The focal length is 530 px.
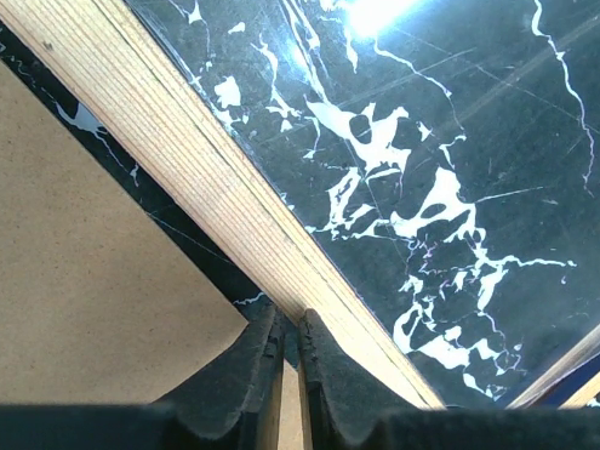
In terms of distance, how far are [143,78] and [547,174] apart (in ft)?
0.49

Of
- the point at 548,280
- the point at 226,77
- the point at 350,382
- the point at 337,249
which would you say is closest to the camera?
the point at 350,382

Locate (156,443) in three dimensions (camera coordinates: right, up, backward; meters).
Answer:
(-0.010, -0.015, -0.036)

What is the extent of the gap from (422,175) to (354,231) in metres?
0.03

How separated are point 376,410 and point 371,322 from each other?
10.3 centimetres

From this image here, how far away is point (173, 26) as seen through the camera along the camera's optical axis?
12.5 cm

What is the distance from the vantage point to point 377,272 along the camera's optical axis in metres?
0.18

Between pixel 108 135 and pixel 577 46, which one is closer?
pixel 108 135

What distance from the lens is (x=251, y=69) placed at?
0.446 ft

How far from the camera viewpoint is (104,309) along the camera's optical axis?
0.14m

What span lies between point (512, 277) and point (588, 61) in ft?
0.27

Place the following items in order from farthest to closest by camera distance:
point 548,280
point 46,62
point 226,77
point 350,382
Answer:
point 548,280
point 226,77
point 46,62
point 350,382

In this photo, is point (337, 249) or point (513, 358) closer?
point (337, 249)

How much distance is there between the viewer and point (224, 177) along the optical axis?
0.13m

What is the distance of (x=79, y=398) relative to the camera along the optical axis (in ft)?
0.48

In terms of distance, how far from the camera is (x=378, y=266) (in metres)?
0.18

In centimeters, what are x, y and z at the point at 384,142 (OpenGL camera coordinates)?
(2.6, 2.5, -16.1)

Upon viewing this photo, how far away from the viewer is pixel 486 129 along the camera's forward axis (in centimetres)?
17.5

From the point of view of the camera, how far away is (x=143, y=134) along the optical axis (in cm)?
12.3

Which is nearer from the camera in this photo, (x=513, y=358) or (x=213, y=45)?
(x=213, y=45)

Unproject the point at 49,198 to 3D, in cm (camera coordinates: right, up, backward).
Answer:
(-5.9, 0.6, -12.4)

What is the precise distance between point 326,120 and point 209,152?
0.04 m

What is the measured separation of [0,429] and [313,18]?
12.6 cm
